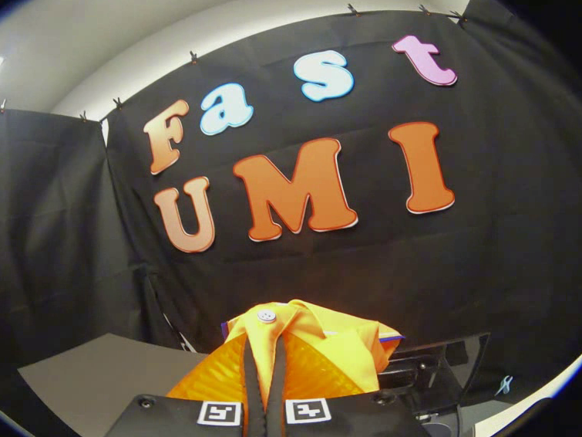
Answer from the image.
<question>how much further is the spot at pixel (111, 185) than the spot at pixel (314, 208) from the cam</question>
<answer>Close to 30.3 cm.</answer>
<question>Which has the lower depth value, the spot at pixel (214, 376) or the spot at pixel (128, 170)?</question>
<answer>It's the spot at pixel (214, 376).</answer>
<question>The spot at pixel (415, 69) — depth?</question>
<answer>It's about 66.7 cm away.</answer>
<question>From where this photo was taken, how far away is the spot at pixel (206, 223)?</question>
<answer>Around 101.1 cm.</answer>
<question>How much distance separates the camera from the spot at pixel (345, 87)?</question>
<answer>Roughly 76.5 cm.</answer>
